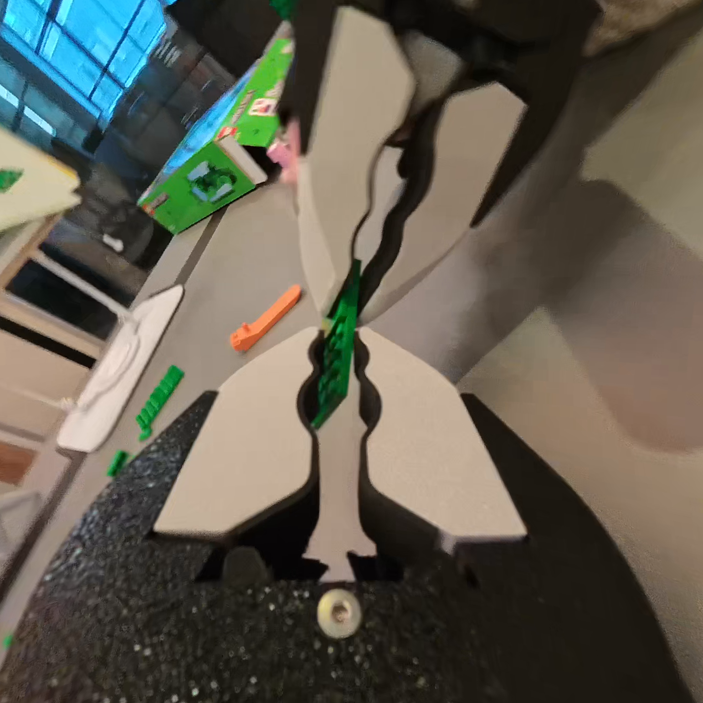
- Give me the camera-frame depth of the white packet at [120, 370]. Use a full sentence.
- The white packet at [120, 370] has a depth from the camera of 43.6 cm.
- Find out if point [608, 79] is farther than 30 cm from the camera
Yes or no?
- No.
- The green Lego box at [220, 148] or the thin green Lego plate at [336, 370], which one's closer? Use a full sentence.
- For the thin green Lego plate at [336, 370] versus the green Lego box at [220, 148], closer to the camera is the thin green Lego plate.
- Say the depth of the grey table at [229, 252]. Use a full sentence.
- The scene depth at the grey table at [229, 252] is 43.9 cm.
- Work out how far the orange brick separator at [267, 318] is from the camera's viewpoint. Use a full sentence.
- The picture puts the orange brick separator at [267, 318] at a depth of 29.0 cm.
